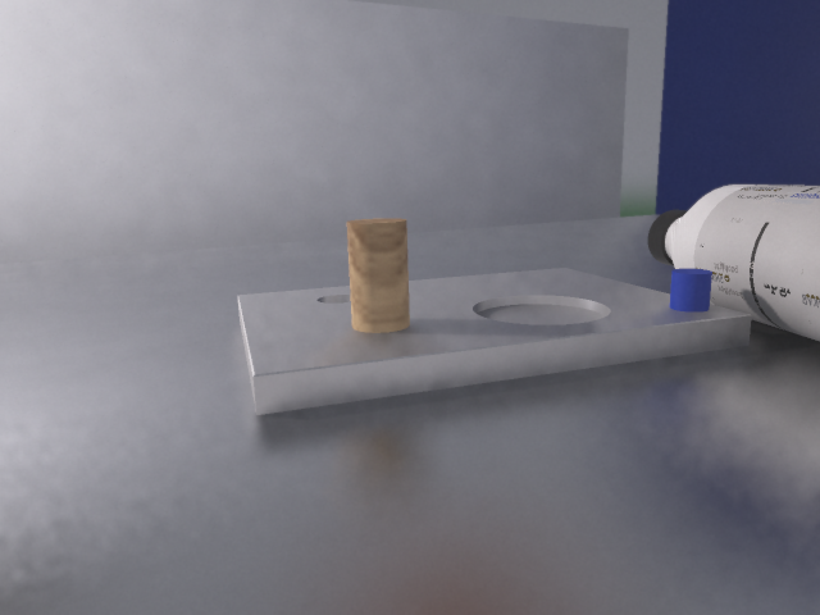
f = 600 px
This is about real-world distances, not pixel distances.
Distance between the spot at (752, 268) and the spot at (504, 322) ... 98 mm
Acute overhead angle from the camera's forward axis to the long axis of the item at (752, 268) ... 9 degrees
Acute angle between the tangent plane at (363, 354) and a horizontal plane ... 0 degrees
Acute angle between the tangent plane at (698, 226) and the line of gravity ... 25 degrees
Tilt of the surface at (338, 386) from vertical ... 0 degrees
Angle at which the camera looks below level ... 13 degrees
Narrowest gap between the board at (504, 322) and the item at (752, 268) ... 9 mm
